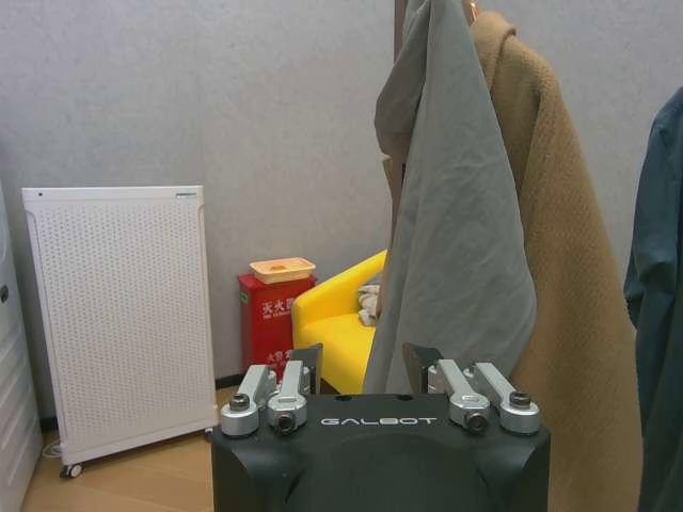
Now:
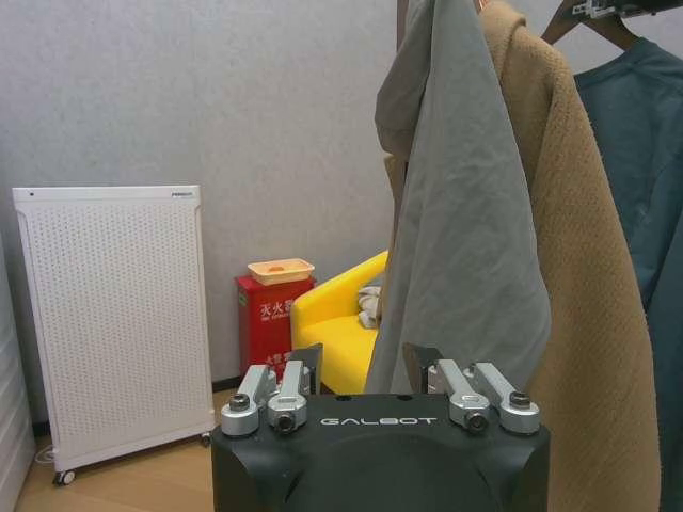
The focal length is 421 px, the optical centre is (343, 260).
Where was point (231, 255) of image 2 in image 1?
[233, 254]
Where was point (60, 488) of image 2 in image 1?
[67, 481]
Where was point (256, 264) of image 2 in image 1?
[258, 262]
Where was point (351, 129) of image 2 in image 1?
[351, 130]
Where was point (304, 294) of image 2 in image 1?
[305, 293]
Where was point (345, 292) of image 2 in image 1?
[345, 291]
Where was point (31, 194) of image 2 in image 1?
[40, 194]
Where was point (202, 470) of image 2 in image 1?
[205, 465]
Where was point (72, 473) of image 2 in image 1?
[78, 466]
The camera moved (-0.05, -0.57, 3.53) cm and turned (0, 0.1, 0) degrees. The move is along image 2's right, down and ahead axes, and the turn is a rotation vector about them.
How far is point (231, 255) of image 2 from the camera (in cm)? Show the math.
Same point in image 1: (233, 254)
Lens distortion: small
Without the rotation = (233, 254) rotated by (0, -0.1, 0) degrees = (232, 254)
Disparity in x = 232 − 231 = 1 px, too small to triangulate
Depth by eye ≈ 204.6 cm
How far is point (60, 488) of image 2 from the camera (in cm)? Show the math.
Same point in image 1: (67, 481)
Lens distortion: small
Without the rotation = (67, 481) rotated by (0, -0.1, 0) degrees = (66, 481)
Disparity in y = 481 − 488 = -7 px, too small to triangulate
Depth by eye ≈ 145.1 cm
